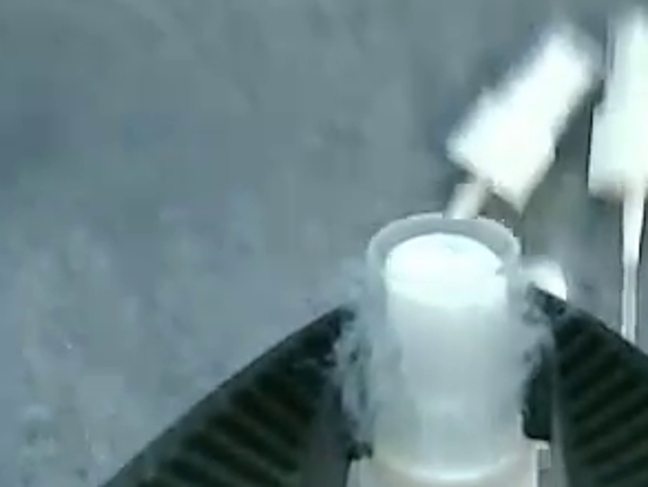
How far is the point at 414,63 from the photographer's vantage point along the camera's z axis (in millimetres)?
261

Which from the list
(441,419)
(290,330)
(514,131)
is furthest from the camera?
(290,330)

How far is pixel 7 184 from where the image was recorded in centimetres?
28.5

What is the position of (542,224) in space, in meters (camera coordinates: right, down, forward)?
(0.056, -0.005, 0.254)

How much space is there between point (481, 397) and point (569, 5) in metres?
0.161

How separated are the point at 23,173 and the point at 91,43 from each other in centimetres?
4.0

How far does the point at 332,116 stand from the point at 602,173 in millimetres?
73

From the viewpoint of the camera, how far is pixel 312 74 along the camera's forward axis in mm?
267

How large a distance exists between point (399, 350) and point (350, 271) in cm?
14.5

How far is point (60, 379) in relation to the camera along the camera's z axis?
0.925 feet

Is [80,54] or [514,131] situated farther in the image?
[80,54]

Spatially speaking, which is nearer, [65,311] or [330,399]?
[330,399]

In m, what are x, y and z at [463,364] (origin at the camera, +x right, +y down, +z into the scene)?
(0.016, 0.014, 0.118)

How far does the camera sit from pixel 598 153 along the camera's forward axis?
239 mm

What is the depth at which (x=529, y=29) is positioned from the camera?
25.4cm

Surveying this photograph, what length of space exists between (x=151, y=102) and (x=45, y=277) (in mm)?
55

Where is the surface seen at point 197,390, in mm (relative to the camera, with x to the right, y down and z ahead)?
(-33, 39, 274)

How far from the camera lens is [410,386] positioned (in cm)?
12.1

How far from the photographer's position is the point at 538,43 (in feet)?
0.832

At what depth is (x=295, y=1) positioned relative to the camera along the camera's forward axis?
267 mm

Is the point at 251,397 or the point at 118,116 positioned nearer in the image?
the point at 251,397

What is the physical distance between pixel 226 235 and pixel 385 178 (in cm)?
4.5

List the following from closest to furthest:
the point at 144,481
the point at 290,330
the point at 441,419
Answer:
1. the point at 144,481
2. the point at 441,419
3. the point at 290,330
